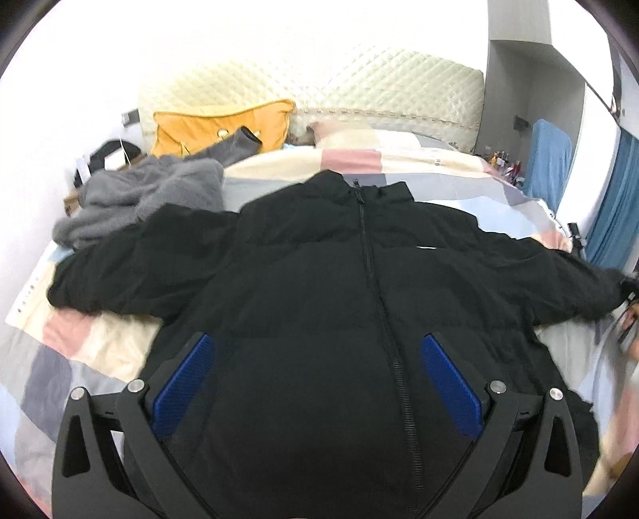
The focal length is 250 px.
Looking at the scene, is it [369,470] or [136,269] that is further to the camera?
[136,269]

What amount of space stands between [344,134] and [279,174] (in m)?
0.35

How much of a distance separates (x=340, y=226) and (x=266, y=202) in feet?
0.45

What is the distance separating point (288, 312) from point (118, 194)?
0.59 meters

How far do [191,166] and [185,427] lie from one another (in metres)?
0.59

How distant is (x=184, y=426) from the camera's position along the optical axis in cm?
16.7

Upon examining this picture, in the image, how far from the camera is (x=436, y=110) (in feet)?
2.93

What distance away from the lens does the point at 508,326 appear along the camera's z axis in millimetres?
251

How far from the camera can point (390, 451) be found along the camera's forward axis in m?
0.14

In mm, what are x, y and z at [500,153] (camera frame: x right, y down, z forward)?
(1059, -629, 1016)

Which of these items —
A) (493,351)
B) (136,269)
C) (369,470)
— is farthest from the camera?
(136,269)

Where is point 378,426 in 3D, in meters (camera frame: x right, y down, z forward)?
(0.048, 0.127, 0.157)

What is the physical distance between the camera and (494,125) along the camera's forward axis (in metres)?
0.92

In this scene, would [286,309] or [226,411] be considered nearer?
[226,411]

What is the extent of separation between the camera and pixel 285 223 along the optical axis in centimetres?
38.9

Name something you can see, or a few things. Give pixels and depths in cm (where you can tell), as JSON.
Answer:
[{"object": "sweater", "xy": [148, 200], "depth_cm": 41.3}, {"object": "headboard", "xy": [320, 96], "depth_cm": 88.0}, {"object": "pillow", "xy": [216, 124], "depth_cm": 81.7}, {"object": "black jacket", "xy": [340, 319], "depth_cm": 25.4}, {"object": "bed", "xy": [80, 359]}]

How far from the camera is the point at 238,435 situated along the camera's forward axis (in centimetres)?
16.1

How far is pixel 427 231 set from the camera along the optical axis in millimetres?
382
